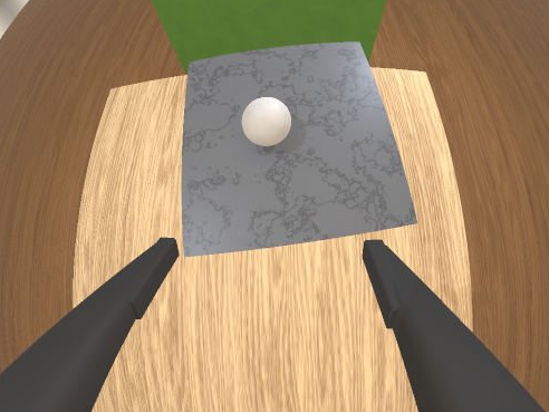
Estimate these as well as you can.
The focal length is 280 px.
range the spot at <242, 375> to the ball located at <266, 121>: 14.2 inches
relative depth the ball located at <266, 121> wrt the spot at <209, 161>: -2.7 inches
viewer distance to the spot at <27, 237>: 50.2 inches
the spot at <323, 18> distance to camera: 27.7 inches
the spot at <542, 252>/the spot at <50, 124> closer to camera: The spot at <542, 252>
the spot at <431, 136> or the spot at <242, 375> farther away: The spot at <431, 136>
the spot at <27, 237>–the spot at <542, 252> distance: 120.4 inches
